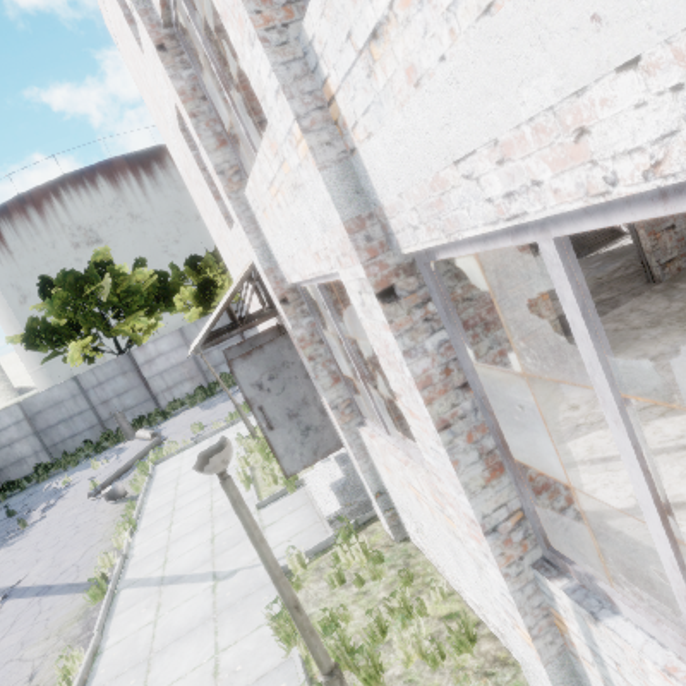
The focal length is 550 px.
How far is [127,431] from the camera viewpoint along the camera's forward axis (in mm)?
27379

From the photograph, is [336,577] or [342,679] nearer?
[342,679]

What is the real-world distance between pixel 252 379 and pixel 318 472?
3.28 metres

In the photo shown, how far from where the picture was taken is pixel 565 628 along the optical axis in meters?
3.49

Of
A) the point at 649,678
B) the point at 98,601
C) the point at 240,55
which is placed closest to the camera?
the point at 649,678

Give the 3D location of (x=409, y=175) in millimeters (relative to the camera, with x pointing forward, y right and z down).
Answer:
(2500, 313, -778)

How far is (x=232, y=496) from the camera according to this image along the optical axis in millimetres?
4129

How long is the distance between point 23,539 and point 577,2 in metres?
21.5

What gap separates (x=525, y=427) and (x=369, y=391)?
3.16 m

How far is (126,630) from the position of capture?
968 cm

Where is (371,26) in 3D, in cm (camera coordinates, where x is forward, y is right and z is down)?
(218, 12, -128)

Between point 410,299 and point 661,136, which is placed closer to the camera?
point 661,136

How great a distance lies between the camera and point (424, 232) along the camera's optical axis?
2.64 m

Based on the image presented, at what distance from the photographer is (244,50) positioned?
331 centimetres

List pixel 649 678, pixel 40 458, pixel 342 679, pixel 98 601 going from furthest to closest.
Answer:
pixel 40 458 > pixel 98 601 > pixel 342 679 > pixel 649 678

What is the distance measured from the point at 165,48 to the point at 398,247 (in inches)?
223

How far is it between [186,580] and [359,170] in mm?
9419

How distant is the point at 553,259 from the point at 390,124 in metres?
1.00

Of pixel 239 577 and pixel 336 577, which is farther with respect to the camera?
pixel 239 577

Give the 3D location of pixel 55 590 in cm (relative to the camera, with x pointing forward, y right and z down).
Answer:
(1297, -622, 541)

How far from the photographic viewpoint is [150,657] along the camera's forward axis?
8.52m

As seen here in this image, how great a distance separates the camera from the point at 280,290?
7549mm

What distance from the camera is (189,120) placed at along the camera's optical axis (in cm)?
722
